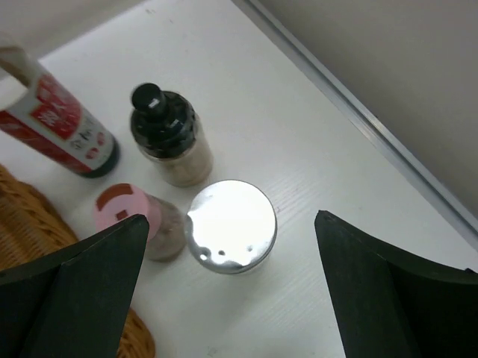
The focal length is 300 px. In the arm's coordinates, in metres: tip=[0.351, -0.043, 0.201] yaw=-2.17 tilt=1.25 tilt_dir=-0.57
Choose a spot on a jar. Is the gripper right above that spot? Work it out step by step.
Jar: pixel (231, 221)
Where the gripper would land: (237, 232)
Gap right in the image ≈ -0.003 m
Gap up in the image ≈ 0.006 m
Image right, in the arm's axes = (cos(yaw), sin(yaw)) = (cos(-2.17), sin(-2.17)) = (-0.564, -0.826)
Image up, in the arm's axes = (-sin(yaw), cos(yaw)) = (0.826, -0.564)
Move = gap right × image right + gap up × image up = -0.003 × (-0.564, -0.826) + 0.006 × (0.826, -0.564) = (0.007, -0.001) m
Goal = tip + move = (0.351, -0.043) + (0.007, -0.001) = (0.358, -0.044) m
Distance to move = √(0.007² + (-0.001)²) = 0.007 m
Lined up (within 0.02 m)? 0.007 < 0.02, so yes
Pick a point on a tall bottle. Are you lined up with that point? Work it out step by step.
Tall bottle: pixel (47, 119)
Where the gripper would land: (237, 232)
Gap right in the image ≈ -0.160 m
Gap up in the image ≈ 0.101 m
Image right, in the arm's axes = (cos(yaw), sin(yaw)) = (cos(-2.17), sin(-2.17)) = (-0.564, -0.826)
Image up, in the arm's axes = (-sin(yaw), cos(yaw)) = (0.826, -0.564)
Move = gap right × image right + gap up × image up = -0.160 × (-0.564, -0.826) + 0.101 × (0.826, -0.564) = (0.174, 0.075) m
Goal = tip + move = (0.351, -0.043) + (0.174, 0.075) = (0.525, 0.032) m
Distance to move = √(0.174² + 0.075²) = 0.189 m
Lined up (within 0.02 m)? 0.189 ≥ 0.02, so no
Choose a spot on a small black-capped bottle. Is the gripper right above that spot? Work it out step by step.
Small black-capped bottle: pixel (166, 128)
Where the gripper would land: (237, 232)
Gap right in the image ≈ -0.061 m
Gap up in the image ≈ 0.094 m
Image right, in the arm's axes = (cos(yaw), sin(yaw)) = (cos(-2.17), sin(-2.17)) = (-0.564, -0.826)
Image up, in the arm's axes = (-sin(yaw), cos(yaw)) = (0.826, -0.564)
Move = gap right × image right + gap up × image up = -0.061 × (-0.564, -0.826) + 0.094 × (0.826, -0.564) = (0.112, -0.003) m
Goal = tip + move = (0.351, -0.043) + (0.112, -0.003) = (0.463, -0.046) m
Distance to move = √(0.112² + (-0.003)²) = 0.112 m
Lined up (within 0.02 m)? 0.112 ≥ 0.02, so no
